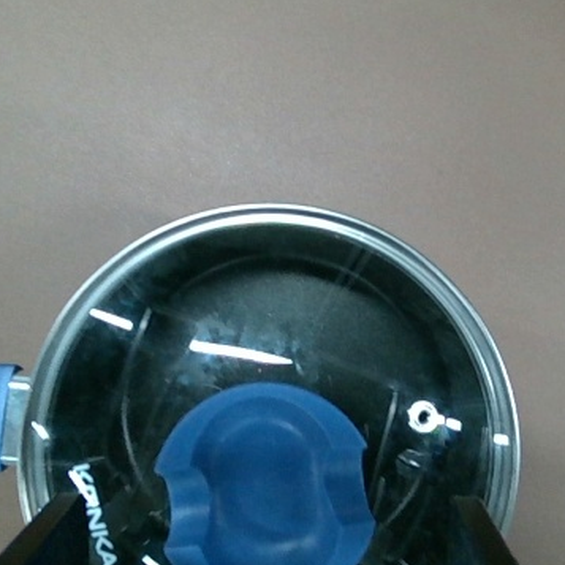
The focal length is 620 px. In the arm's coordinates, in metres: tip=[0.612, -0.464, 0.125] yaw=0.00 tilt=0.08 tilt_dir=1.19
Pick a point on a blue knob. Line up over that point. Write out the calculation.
Blue knob: at (266, 500)
Spot straight below the gripper: (270, 507)
Offset right in the image: about -0.001 m
Offset up in the image: about 0.002 m
Image right, in the arm's axes = (cos(yaw), sin(yaw)) = (cos(0.00), sin(0.00)) = (1.000, 0.000)
Image up, in the arm's axes = (-sin(yaw), cos(yaw)) = (0.000, 1.000)
Move = offset right * image right + offset up * image up = -0.001 * (1.000, 0.000) + 0.002 * (0.000, 1.000) = (-0.001, 0.002) m
New position = tip + move = (0.612, -0.464) + (-0.001, 0.002) = (0.611, -0.462) m
Length of the move = sqrt((-0.001)^2 + 0.002^2) = 0.002 m
Lined up before moving (within 0.02 m)? 0.002 < 0.02, so yes
